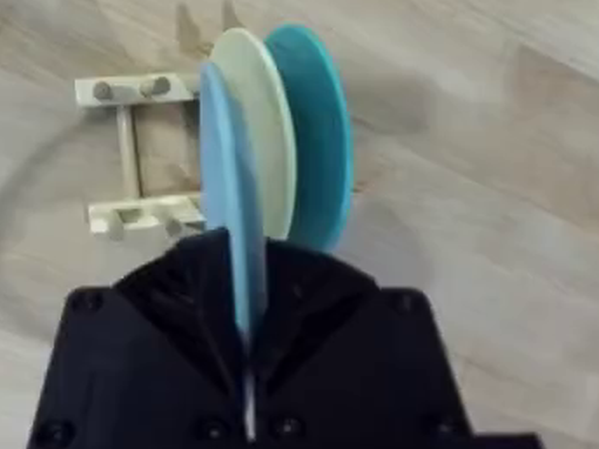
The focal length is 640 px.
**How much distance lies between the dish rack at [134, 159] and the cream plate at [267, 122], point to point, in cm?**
About 11.1 cm.

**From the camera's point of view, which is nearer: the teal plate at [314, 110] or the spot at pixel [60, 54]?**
The teal plate at [314, 110].

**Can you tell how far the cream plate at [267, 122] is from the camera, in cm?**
About 26.8 cm.

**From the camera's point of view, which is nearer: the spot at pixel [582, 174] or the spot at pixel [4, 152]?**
The spot at pixel [4, 152].

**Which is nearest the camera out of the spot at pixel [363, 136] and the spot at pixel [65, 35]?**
The spot at pixel [65, 35].

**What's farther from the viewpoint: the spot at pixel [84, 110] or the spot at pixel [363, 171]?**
The spot at pixel [363, 171].

